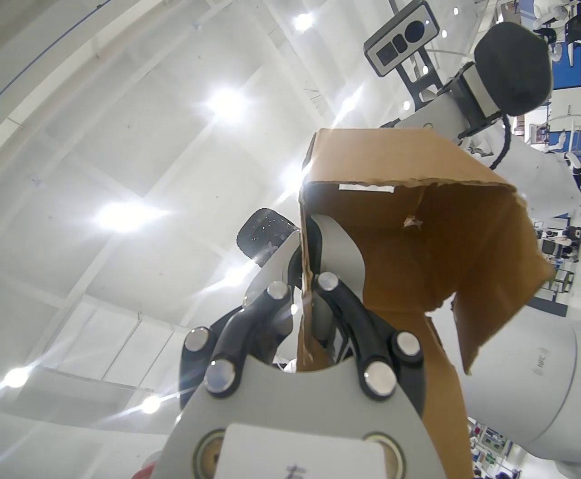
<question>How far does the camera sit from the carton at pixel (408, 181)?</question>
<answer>9.2 cm</answer>
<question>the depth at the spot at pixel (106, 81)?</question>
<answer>266.4 cm</answer>
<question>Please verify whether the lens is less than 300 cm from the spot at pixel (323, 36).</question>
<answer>nope</answer>
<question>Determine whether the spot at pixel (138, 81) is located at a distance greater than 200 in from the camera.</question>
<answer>nope</answer>
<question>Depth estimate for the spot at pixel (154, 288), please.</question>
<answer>379.2 cm</answer>
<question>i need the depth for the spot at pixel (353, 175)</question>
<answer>9.7 cm</answer>
